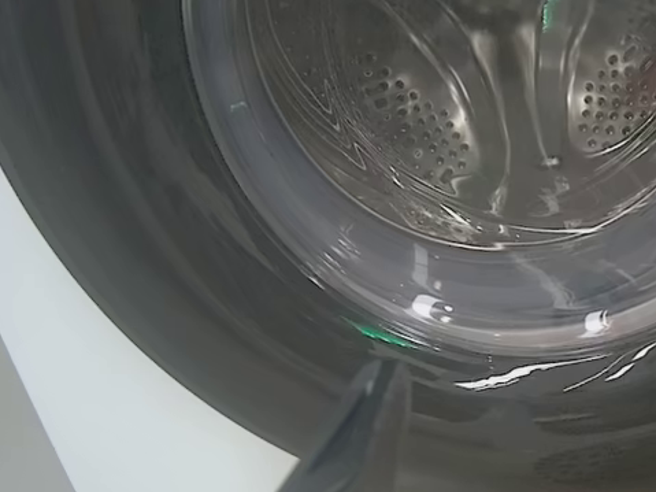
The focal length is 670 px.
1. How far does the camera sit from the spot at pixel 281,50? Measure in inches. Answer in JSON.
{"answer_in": 14.3}
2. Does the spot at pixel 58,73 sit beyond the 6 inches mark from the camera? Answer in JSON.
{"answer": true}
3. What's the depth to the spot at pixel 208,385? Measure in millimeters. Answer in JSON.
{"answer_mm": 402}
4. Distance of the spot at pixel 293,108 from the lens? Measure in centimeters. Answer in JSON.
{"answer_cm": 37.9}
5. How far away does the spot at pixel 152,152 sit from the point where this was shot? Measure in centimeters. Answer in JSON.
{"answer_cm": 35.8}
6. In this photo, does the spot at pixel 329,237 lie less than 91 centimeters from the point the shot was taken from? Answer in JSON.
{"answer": true}
